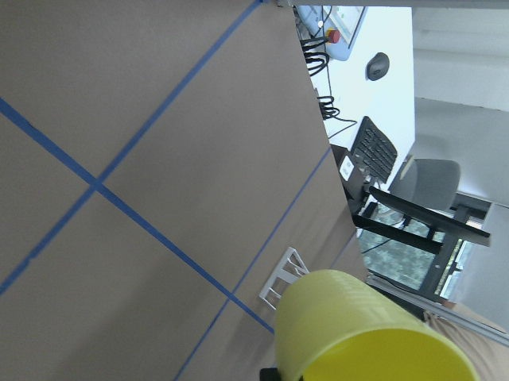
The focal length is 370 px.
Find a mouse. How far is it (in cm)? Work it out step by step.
Location: (377, 67)
Opposite edges: (367, 77), (387, 57)
Apparent size = sqrt((387 - 367)^2 + (77 - 57)^2) = 28 px
True size ≈ 9.0 cm
Depth = focal length * true size / apparent size = 370 * 9.0 / 28 = 118.9 cm
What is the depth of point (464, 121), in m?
2.235
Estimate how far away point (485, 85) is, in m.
2.131
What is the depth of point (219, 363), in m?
0.765
